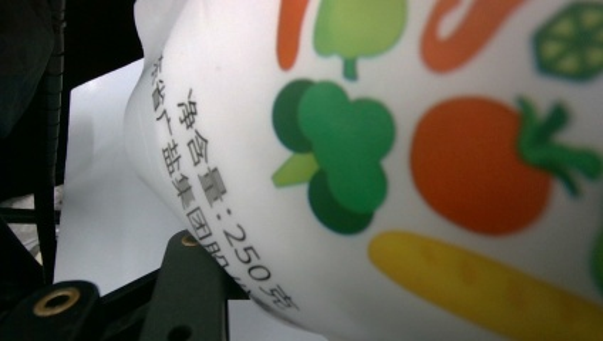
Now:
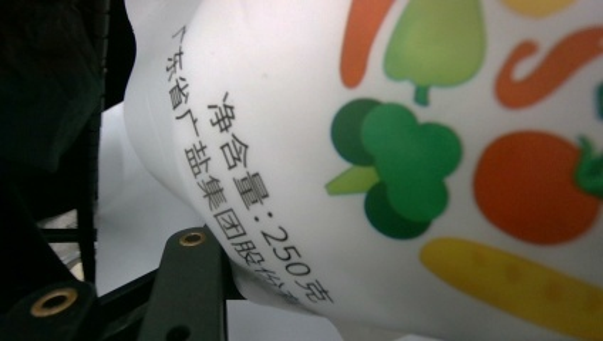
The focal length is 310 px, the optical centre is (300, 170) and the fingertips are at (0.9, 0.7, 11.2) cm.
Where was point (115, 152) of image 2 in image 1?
[86, 127]
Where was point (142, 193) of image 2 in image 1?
[109, 173]
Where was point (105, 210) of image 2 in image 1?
[69, 188]
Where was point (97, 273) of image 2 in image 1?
[56, 257]
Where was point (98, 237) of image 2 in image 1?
[61, 220]
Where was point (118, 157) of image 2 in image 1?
[89, 132]
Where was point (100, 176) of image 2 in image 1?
[66, 152]
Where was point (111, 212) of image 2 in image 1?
[75, 190]
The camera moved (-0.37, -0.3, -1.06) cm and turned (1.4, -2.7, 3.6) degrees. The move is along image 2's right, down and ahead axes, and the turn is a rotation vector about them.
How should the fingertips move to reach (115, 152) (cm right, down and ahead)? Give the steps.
Match in image 1: (86, 127)
Lens distortion: small, but there's too little parallax to triangulate reliably
Estimated depth ≈ 28.8 cm
Right of the camera = (x - centre x) · depth / focal length = (115 - 300) · 28.8 / 310 = -17.2 cm
Down from the camera = (y - centre y) · depth / focal length = (152 - 170) · 28.8 / 310 = -1.7 cm
From the fingertips = (right, down, depth) - fingertips = (-17.2, -1.7, 28.8) - (0.9, 0.7, 11.2) = (-18.1, -2.4, 17.6) cm
If I closed now, would that point be between the fingertips? no
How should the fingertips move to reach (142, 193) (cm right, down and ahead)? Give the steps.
Match in image 1: (109, 173)
Lens distortion: small
Without the rotation = (109, 173) rotated by (-1.4, 2.7, -3.6) degrees = (129, 192)
Parallax in x = 129 - 142 = -13 px
Pixels from centre = 129 - 300 = -171 px
Depth = (focal length · move right - pixels from centre · move ahead) / parallax = (310 · (-0.37) - (-171) · (-1.06)) / (-13) = (-114.7 - 181.26) / (-13) = -295.96 / (-13) = 22.8 cm
Right of the camera = (x - centre x) · depth / focal length = (142 - 300) · 22.8 / 310 = -11.6 cm
Down from the camera = (y - centre y) · depth / focal length = (193 - 170) · 22.8 / 310 = 1.7 cm
From the fingertips = (right, down, depth) - fingertips = (-11.6, 1.7, 22.8) - (0.9, 0.7, 11.2) = (-12.5, 1.0, 11.6) cm
If I closed now, would that point be between the fingertips? no
